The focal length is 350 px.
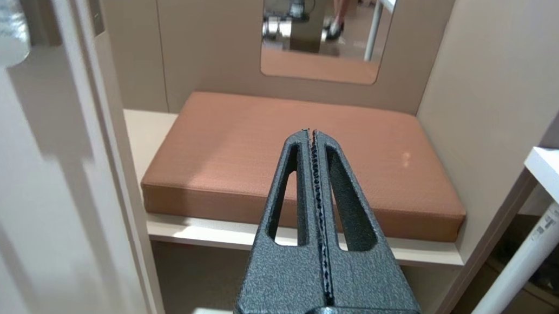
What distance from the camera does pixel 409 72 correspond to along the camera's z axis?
3.317ft

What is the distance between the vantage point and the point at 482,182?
0.696 m

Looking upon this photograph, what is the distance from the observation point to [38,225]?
57.7 centimetres

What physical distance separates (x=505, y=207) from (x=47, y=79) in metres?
0.750

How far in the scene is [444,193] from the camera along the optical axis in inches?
30.26

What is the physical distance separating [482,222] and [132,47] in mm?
987

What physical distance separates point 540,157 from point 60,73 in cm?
69.0

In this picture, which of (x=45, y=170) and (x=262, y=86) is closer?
(x=45, y=170)

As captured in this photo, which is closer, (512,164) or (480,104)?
(512,164)

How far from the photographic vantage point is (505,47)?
661mm

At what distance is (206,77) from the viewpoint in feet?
3.429

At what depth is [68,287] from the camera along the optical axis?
678 millimetres

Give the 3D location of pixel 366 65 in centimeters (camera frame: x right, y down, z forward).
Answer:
(25.0, -26.4, 101.1)

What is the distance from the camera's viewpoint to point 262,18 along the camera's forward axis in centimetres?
93.7

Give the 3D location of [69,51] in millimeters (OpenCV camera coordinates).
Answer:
(-247, -124, 406)

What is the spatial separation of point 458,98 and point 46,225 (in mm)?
885

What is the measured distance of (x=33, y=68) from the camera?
41.8 cm

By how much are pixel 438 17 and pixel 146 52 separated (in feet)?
2.652

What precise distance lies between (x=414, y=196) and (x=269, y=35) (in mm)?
572

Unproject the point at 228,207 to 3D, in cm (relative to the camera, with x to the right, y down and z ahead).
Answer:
(-10.9, 10.7, 74.4)

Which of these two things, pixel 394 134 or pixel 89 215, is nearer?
pixel 89 215

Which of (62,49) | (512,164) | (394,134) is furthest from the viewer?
(394,134)

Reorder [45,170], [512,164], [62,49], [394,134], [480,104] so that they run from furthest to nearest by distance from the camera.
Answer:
[394,134]
[480,104]
[512,164]
[45,170]
[62,49]
